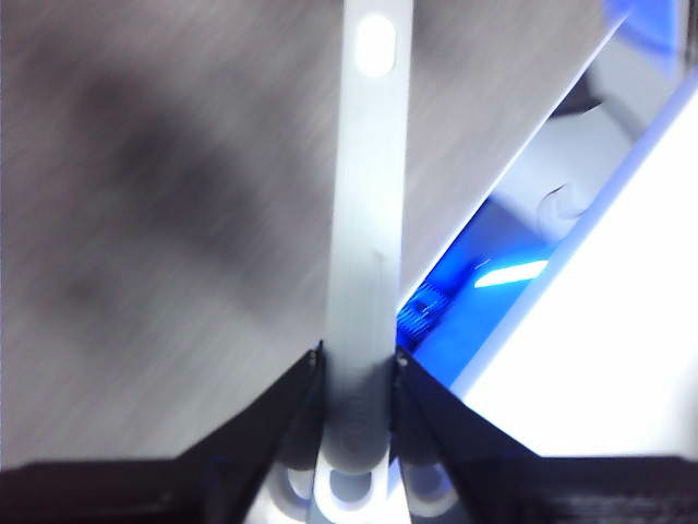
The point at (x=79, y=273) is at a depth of 21 centimetres.
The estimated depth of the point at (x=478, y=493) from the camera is 7 centimetres.
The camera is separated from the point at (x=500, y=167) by 24 centimetres.
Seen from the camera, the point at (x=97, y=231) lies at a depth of 21 centimetres.
